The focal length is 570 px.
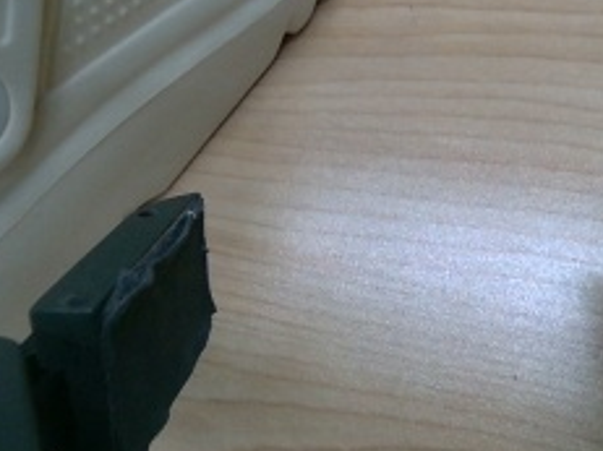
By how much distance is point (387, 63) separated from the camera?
143 millimetres

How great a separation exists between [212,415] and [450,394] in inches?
1.91

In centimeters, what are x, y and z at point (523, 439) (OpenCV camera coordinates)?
(4.1, 4.0, 10.4)

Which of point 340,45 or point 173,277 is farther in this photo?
point 340,45

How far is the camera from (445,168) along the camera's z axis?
12.8 centimetres

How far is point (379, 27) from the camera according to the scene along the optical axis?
5.85 inches

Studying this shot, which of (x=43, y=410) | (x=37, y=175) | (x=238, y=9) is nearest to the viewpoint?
(x=43, y=410)

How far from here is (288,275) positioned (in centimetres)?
12.9

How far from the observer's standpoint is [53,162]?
112mm

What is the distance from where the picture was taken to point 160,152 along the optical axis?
0.133 metres

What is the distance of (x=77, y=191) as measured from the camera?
11.8cm

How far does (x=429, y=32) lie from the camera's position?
0.144m

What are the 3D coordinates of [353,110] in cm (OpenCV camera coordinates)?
(1.3, -2.9, 14.0)

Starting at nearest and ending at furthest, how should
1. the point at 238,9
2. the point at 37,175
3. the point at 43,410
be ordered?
the point at 43,410, the point at 37,175, the point at 238,9

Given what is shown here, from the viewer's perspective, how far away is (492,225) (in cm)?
12.0

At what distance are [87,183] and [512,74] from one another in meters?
0.100

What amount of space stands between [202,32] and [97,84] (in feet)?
0.087

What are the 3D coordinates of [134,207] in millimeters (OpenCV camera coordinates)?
(-38, -4, 136)

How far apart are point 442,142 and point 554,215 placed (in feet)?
0.101

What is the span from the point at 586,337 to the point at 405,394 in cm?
3.7

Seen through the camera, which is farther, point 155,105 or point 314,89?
point 314,89

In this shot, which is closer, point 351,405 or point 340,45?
point 351,405

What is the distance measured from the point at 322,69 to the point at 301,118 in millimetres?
16
